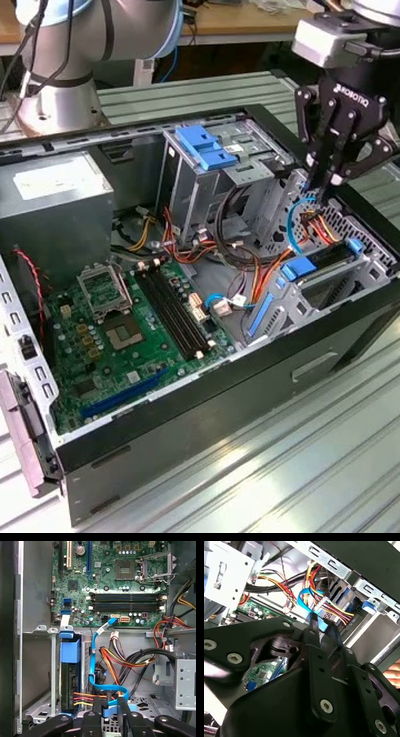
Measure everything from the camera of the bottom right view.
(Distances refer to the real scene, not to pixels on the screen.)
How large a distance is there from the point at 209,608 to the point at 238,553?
0.096 meters

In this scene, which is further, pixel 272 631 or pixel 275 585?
pixel 275 585

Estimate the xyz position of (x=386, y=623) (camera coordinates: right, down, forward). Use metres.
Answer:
(0.138, -0.025, 0.254)

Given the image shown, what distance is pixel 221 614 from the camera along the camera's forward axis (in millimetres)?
350

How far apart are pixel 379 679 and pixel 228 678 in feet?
0.303

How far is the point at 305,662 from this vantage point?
0.303 ft

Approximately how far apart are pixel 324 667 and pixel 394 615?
0.525ft

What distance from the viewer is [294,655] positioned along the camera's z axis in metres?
0.114

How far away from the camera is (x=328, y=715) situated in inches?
2.42

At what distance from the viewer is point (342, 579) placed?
0.163 m

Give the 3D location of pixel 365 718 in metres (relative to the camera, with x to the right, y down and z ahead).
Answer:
(0.027, 0.034, 0.068)

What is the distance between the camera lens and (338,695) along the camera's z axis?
0.271ft

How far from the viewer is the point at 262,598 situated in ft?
1.106

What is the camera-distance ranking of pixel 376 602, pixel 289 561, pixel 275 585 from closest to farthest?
pixel 376 602 < pixel 275 585 < pixel 289 561

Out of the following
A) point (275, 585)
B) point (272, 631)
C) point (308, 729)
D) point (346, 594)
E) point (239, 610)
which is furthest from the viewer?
point (239, 610)

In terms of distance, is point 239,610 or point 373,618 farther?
point 239,610

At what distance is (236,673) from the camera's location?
0.219ft

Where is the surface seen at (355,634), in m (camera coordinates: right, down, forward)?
(0.074, -0.006, 0.221)

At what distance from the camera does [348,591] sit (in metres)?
0.220

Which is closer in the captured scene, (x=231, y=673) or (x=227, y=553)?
(x=231, y=673)

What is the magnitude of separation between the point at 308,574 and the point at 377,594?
0.381 ft

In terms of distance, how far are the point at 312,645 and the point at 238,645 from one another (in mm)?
45

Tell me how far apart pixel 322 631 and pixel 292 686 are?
86 mm
